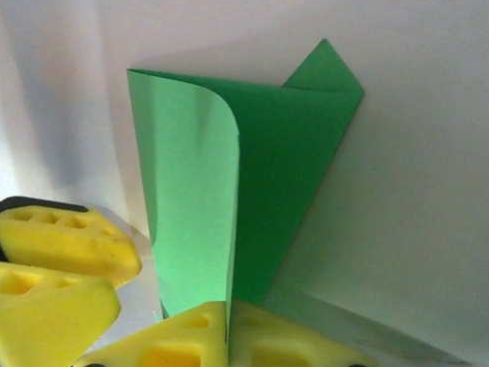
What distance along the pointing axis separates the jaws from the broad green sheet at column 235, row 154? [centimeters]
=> 1.6 cm.
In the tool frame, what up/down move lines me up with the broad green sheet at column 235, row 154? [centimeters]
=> Up 3.6 cm.
